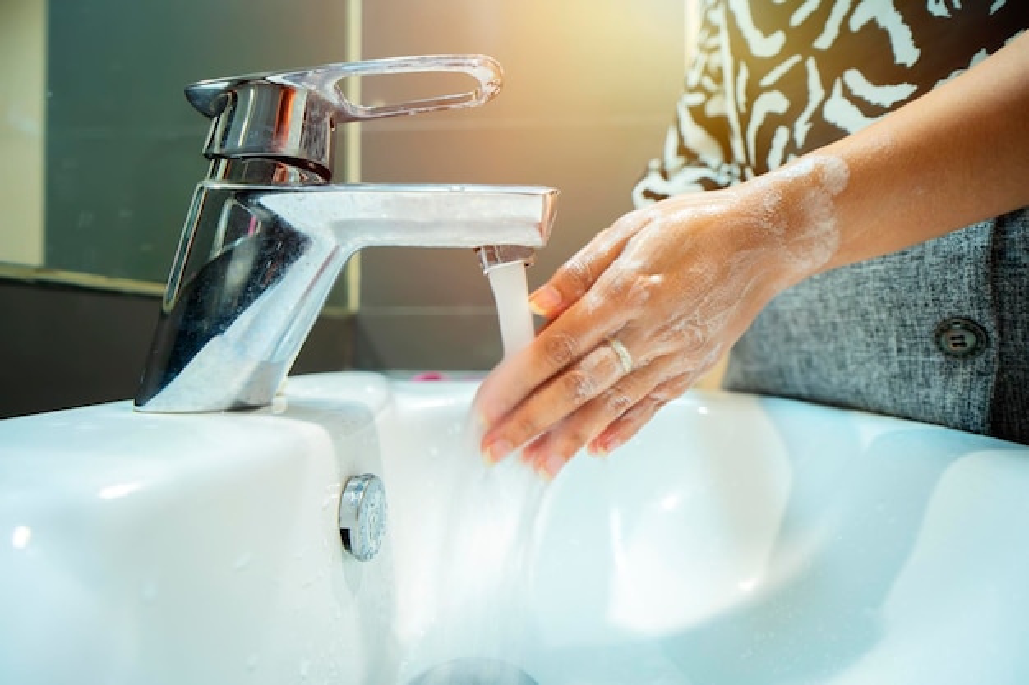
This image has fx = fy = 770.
### Could you tell me the width of the faucet lever handle at [321, 104]?
a. 60mm b. 36mm c. 99mm
b. 36mm

### Camera distance of the chrome overflow cover?
a. 416mm b. 270mm c. 639mm
b. 270mm

### How broad is the faucet spout at [296, 270]?
a. 78mm b. 47mm c. 29mm d. 128mm
b. 47mm

### Find the bigger object: the chrome overflow cover or the faucet lever handle at [321, 104].
a. the faucet lever handle b. the chrome overflow cover
a. the faucet lever handle

### Give an estimate of the overall length of the faucet spout at [296, 270].
a. 144mm b. 94mm c. 61mm d. 222mm
a. 144mm

